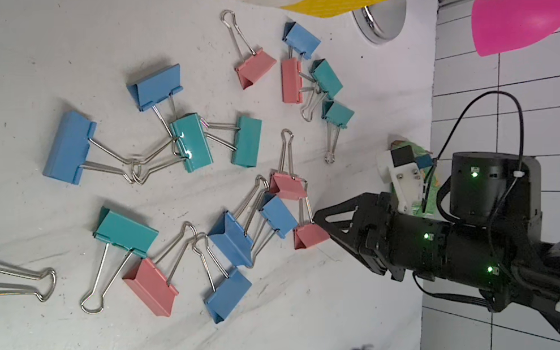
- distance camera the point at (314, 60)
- 54 centimeters.
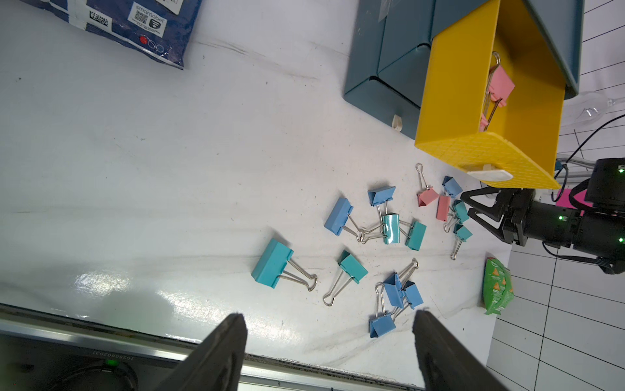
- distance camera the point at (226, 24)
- 26 centimeters.
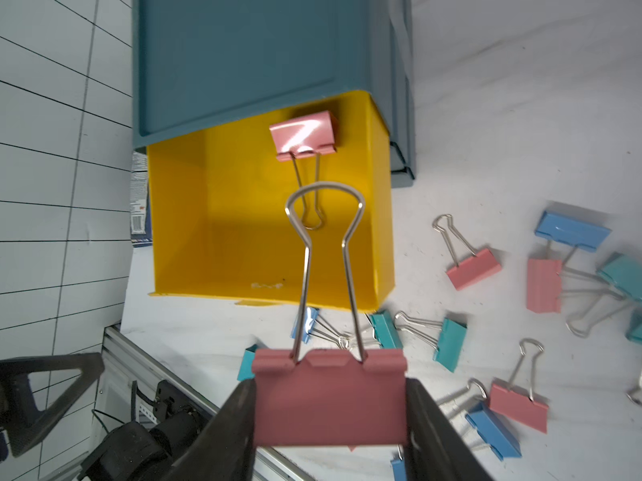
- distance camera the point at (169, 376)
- 52 centimeters.
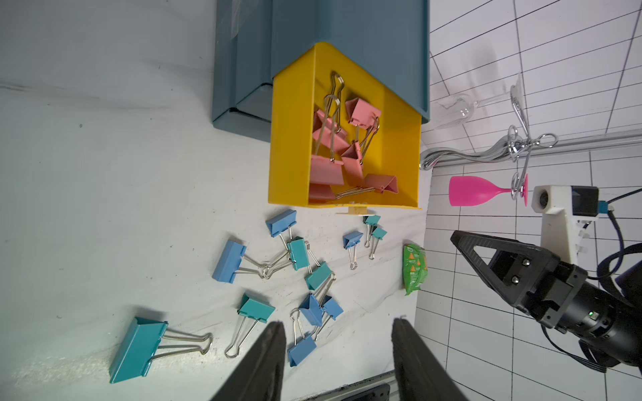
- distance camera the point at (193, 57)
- 29 centimeters.
